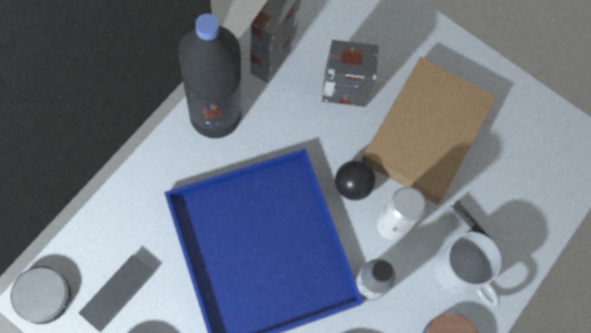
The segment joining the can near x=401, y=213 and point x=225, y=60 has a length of 0.34 m.
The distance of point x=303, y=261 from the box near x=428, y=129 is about 0.30 m.
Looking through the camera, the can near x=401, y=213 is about 1.13 m away.
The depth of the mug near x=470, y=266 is 1.25 m.
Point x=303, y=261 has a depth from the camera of 1.23 m.
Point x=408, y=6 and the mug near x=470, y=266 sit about 0.48 m from each other.
